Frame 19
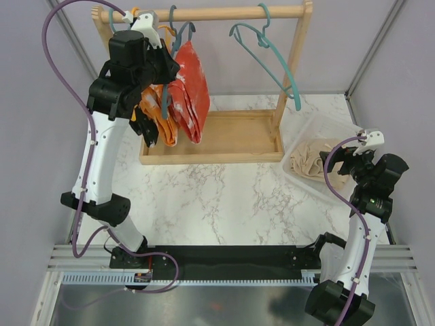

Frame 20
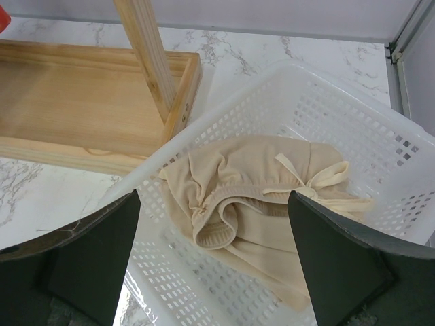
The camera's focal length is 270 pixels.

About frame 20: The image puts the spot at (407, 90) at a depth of 51.3 centimetres.
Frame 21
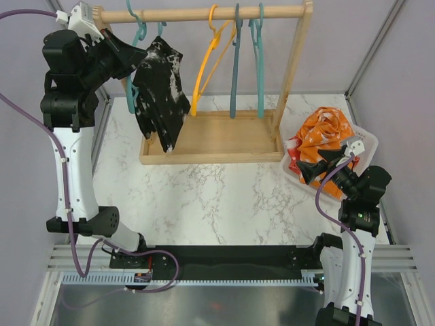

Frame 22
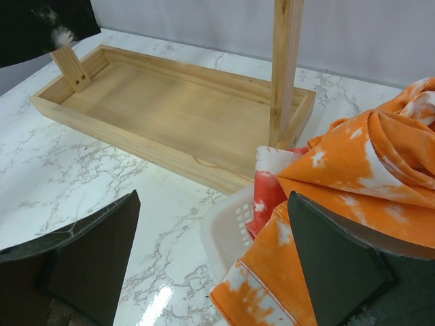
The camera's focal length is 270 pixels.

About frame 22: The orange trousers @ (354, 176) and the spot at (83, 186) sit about 45.1 centimetres from each other.
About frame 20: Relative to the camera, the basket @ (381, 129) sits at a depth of 33.2 centimetres.
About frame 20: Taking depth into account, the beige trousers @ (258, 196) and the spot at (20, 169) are 41.4 centimetres apart.
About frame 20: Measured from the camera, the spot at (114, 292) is 11.4 centimetres away.
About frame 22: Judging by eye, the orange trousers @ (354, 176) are 20.0 centimetres from the camera.
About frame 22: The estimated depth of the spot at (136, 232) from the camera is 41.6 centimetres.
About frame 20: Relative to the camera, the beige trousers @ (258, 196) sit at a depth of 28.8 centimetres.
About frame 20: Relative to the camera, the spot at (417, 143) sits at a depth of 30.8 centimetres.
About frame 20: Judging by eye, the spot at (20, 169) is 44.9 centimetres from the camera.
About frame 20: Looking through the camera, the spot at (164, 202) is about 35.7 centimetres away.
